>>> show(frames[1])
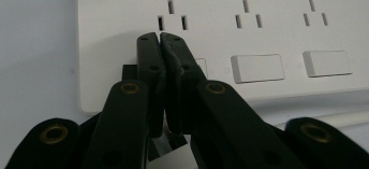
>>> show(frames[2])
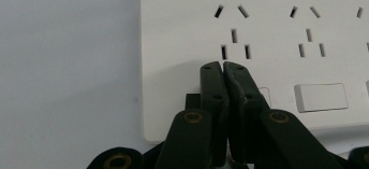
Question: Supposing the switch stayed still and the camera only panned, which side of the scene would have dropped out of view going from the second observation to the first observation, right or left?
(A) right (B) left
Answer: (B)

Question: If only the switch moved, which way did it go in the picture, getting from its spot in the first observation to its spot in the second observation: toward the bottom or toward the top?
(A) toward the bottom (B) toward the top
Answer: (A)

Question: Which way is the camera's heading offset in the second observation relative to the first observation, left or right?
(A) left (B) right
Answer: (A)

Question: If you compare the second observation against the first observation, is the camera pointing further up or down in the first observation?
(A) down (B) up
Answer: (A)

